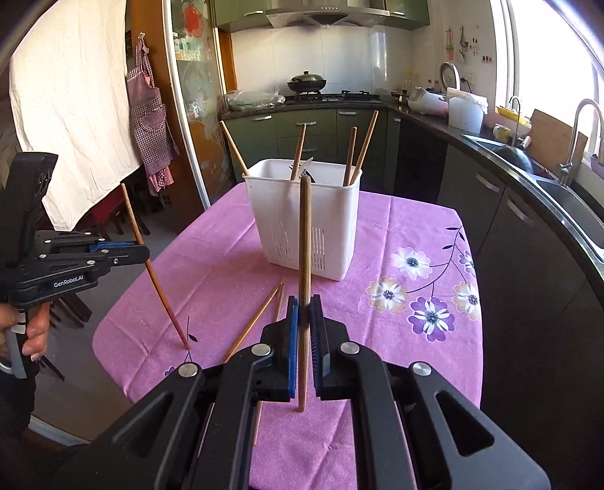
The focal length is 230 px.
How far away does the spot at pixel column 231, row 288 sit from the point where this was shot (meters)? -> Around 0.35m.
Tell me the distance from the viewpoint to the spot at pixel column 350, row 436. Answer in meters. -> Around 0.18m.
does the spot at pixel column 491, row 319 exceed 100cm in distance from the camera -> Nope.
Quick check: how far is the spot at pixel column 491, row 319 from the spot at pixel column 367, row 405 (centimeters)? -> Around 86cm.
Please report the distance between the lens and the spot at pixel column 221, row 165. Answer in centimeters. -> Around 165cm.
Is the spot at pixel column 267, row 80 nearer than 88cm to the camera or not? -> Nope.
